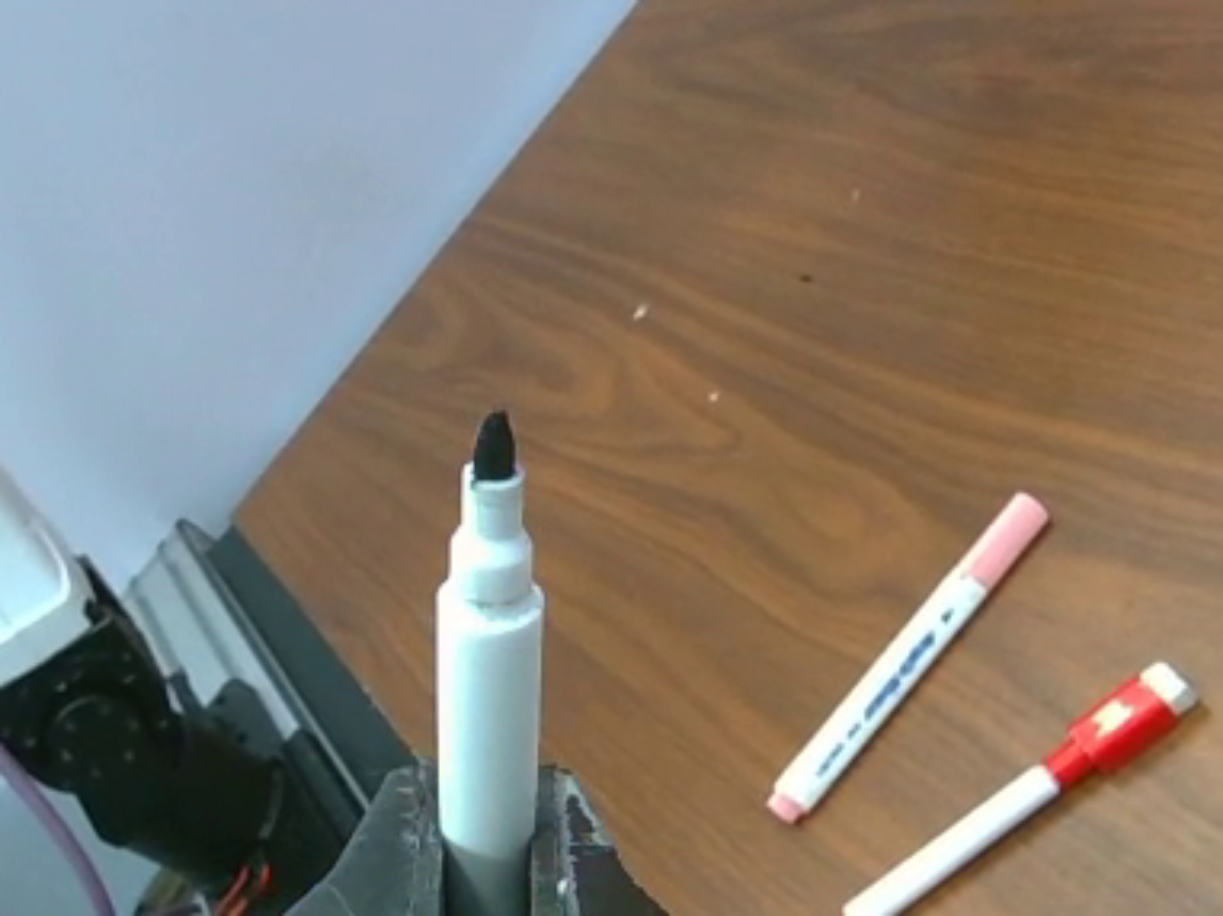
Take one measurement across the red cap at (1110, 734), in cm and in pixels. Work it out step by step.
Actual span ≈ 4.0 cm
Opposite edges: (1054, 777), (1182, 680)
Span in pixels = √((1182 − 1054)² + (777 − 680)²) = 161 px
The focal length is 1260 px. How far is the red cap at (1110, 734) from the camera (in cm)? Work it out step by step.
Distance = focal length × actual span ÷ span in pixels = 1260 × 4.0 ÷ 161 = 31.3 cm
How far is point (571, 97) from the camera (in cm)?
74.7
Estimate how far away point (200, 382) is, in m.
0.762
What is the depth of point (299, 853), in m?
0.542
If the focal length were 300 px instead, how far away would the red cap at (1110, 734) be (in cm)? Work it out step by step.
Distance = focal length × actual span ÷ span in pixels = 300 × 4.0 ÷ 161 = 7.5 cm
